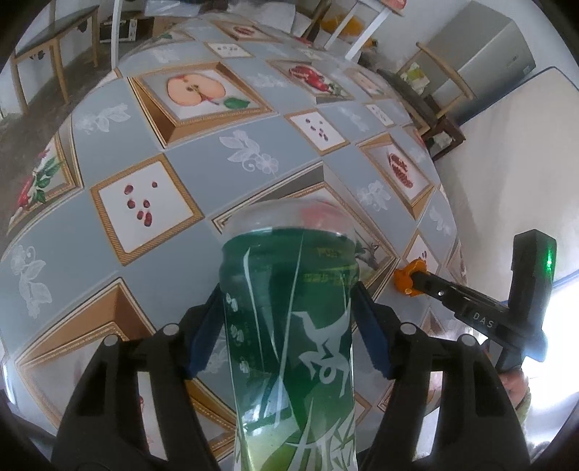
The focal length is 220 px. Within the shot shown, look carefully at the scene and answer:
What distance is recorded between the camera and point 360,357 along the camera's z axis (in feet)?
0.505

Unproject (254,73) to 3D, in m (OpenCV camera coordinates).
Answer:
(-0.050, -0.214, 0.246)

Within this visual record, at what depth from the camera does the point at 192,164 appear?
15.7 centimetres

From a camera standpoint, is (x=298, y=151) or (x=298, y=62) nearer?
(x=298, y=151)

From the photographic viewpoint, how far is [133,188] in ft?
0.420

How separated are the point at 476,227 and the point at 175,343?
1748 millimetres

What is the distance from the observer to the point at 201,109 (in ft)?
0.596

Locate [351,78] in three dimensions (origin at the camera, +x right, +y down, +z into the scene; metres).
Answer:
(0.134, -0.337, 0.396)

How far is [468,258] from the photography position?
1.192 meters

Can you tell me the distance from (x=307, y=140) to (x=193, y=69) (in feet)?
0.565

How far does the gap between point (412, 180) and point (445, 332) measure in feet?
0.746

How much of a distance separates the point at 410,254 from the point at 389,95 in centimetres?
45.0

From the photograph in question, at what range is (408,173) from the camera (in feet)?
1.008

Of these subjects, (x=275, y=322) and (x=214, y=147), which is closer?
(x=275, y=322)

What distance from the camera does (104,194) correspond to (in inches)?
4.53

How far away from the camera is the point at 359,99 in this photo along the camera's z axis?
1.147ft

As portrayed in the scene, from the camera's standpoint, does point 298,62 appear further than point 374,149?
Yes

